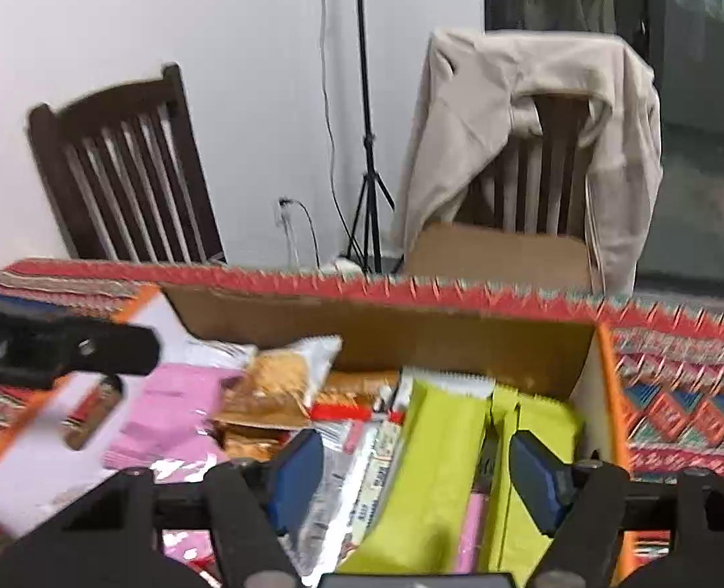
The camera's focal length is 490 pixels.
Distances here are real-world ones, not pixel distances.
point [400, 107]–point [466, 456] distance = 1494 mm
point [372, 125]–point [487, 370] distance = 1410 mm
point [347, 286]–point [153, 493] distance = 394 mm
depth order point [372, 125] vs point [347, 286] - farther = Point [372, 125]
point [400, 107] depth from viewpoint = 1544 mm
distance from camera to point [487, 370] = 306 mm
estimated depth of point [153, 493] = 78 mm
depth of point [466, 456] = 223 mm
